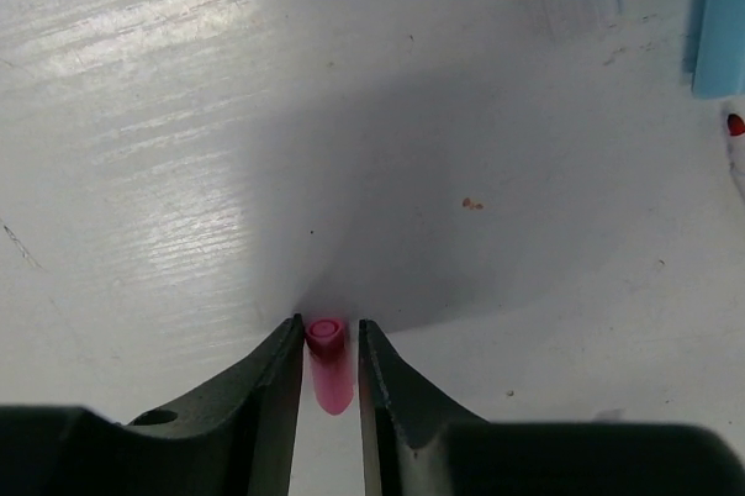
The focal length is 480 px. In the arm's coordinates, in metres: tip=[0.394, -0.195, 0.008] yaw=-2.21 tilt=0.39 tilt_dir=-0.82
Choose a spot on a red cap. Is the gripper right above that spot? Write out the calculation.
Red cap: pixel (323, 332)
Where the gripper would land: (329, 328)
Gap right in the picture ≈ -0.001 m
Gap up in the picture ≈ 0.000 m
Picture right, in the arm's axes = (cos(yaw), sin(yaw)) = (cos(-2.21), sin(-2.21)) = (-0.597, -0.803)
Picture up, in the arm's axes = (-sin(yaw), cos(yaw)) = (0.803, -0.597)
Move = gap right × picture right + gap up × picture up = -0.001 × (-0.597, -0.803) + 0.000 × (0.803, -0.597) = (0.001, 0.001) m
New position = tip + move = (0.394, -0.195) + (0.001, 0.001) = (0.395, -0.194) m
Length of the move = √(0.001² + 0.001²) = 0.001 m
Lined up (within 0.02 m)? 0.001 < 0.02, so yes
